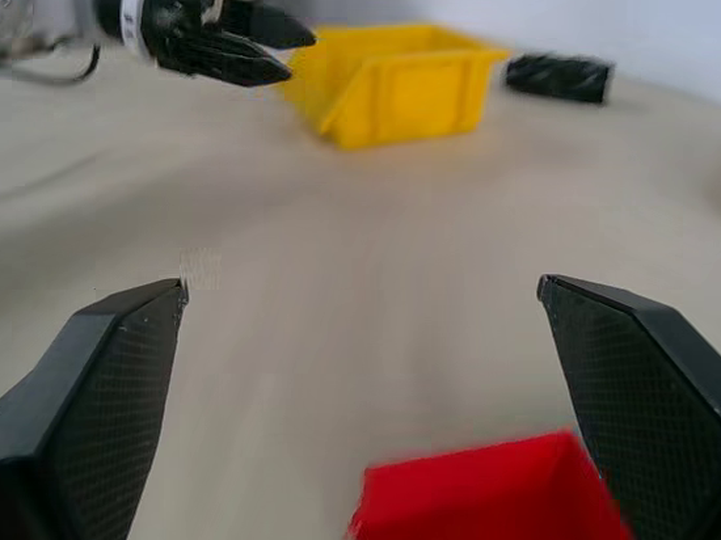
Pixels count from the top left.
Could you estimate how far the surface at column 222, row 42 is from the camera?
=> 32.6 cm
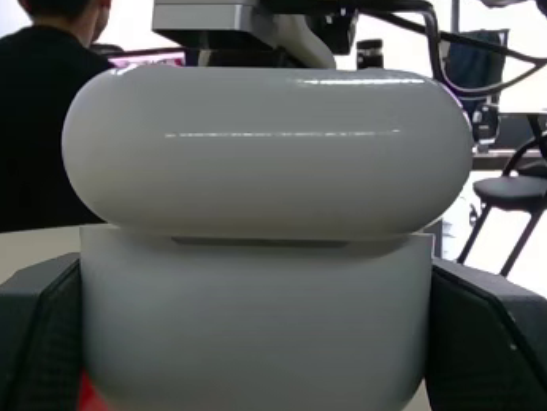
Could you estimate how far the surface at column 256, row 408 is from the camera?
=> 8.7 cm
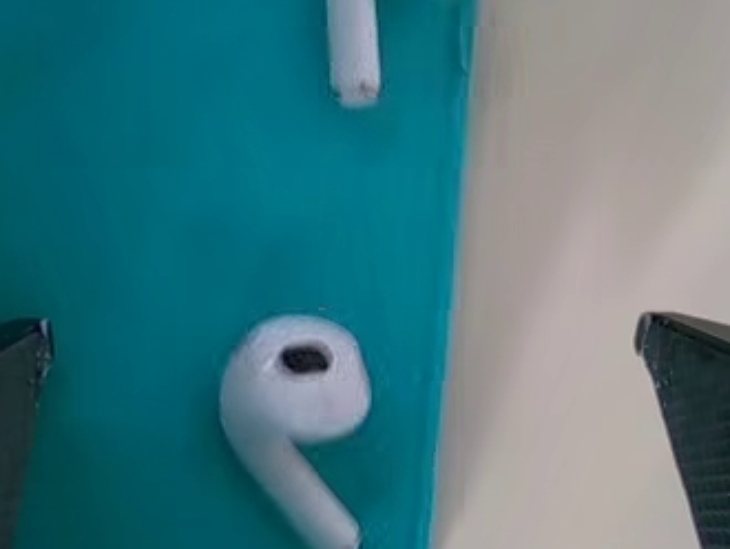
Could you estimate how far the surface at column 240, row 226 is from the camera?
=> 11.8 cm
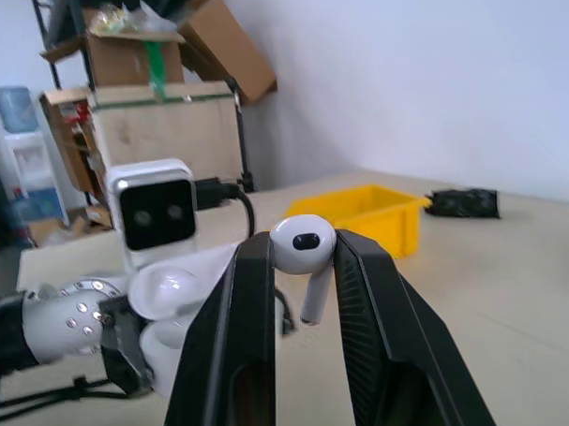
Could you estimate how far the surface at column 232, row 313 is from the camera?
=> 6.5 cm
